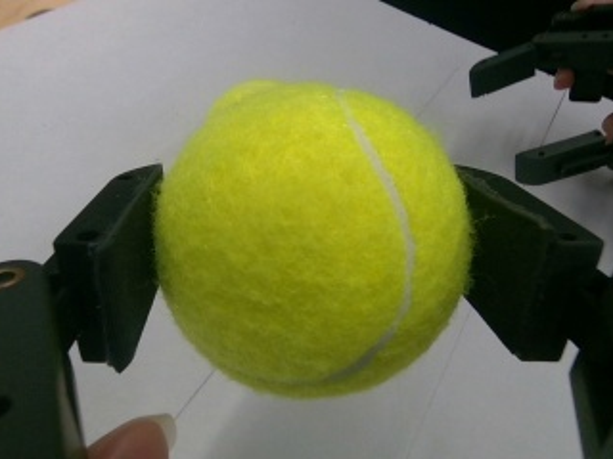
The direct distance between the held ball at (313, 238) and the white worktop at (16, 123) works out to 10.6 inches.
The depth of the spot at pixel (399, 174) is 3.1 inches.
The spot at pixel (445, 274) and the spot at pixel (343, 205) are 1.0 inches apart.
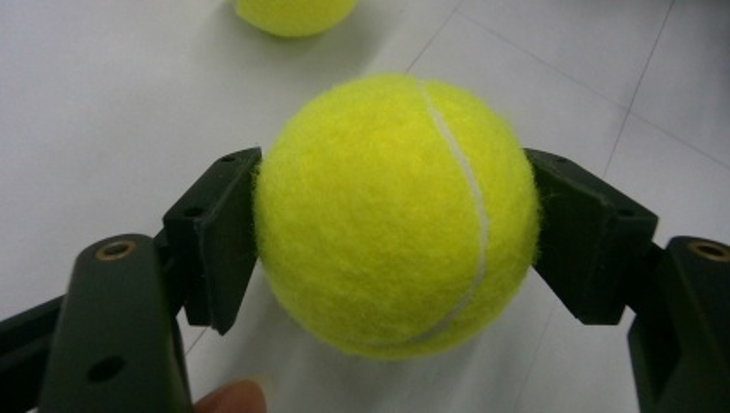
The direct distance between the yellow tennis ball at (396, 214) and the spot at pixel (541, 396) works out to 3.5 inches.
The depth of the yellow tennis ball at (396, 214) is 2.8 inches.
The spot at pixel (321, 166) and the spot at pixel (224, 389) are 2.8 inches apart.
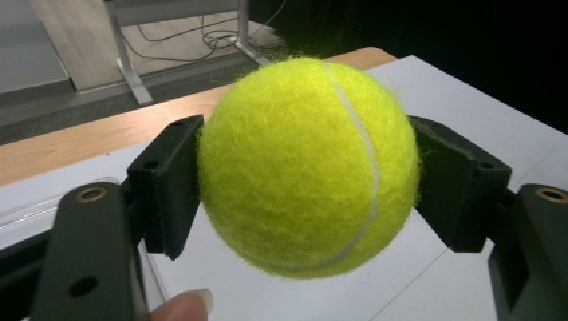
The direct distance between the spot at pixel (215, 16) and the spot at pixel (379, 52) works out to 85.7 inches.
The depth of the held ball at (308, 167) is 2.9 inches.
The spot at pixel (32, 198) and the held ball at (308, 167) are 13.2 inches apart.
